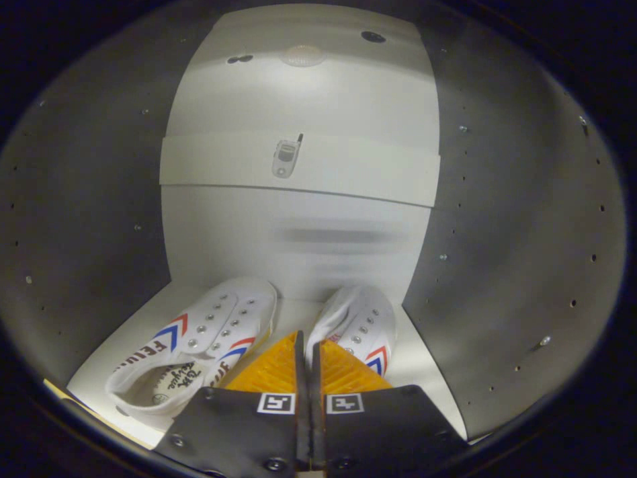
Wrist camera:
1. Point to a small sticker, then give the depth in mm.
<285, 156>, 217 millimeters
2. Find the back wall. Give the pixel, then the depth in mm.
<293, 245>, 251 millimeters
